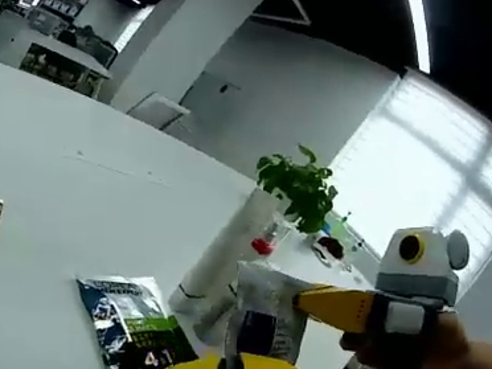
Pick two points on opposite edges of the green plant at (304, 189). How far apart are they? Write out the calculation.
Real span ≈ 34.7 cm
Edge pixels: (273, 155), (327, 214)
Span in the image = √((327 - 273)² + (214 - 155)²) = 80 px
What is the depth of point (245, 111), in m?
3.15
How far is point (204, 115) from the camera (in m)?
3.48
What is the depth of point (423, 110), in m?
2.07
